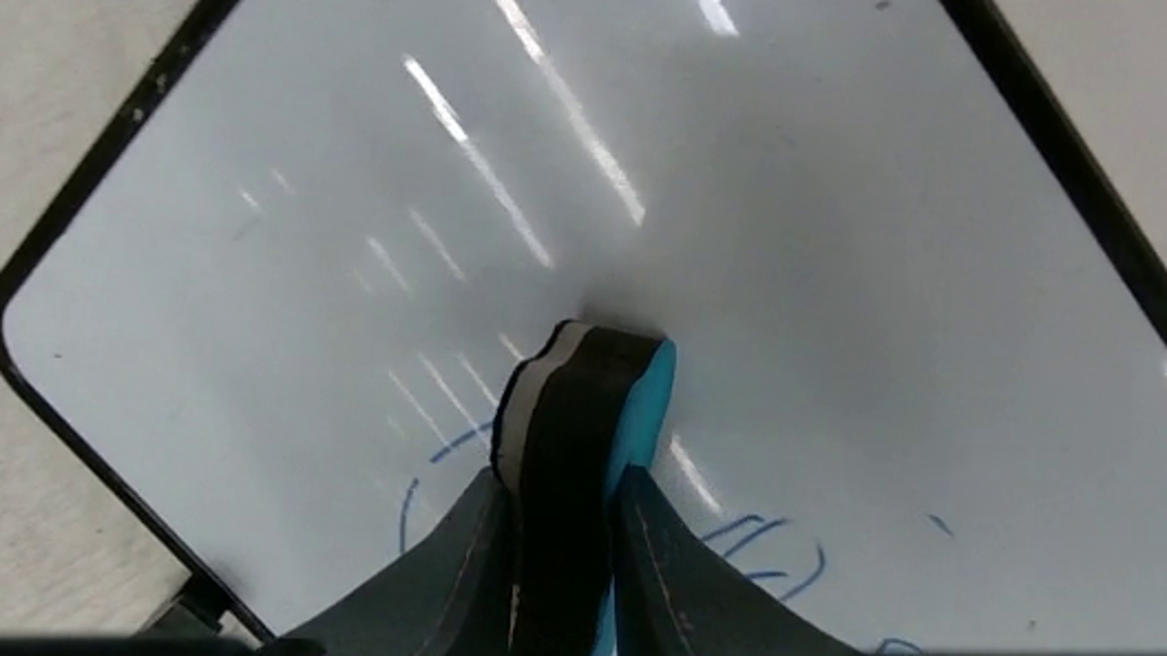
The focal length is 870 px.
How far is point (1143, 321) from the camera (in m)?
0.130
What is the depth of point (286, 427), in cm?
18.9
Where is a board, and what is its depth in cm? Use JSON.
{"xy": [706, 113], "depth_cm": 13.5}
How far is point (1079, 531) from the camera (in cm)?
14.9
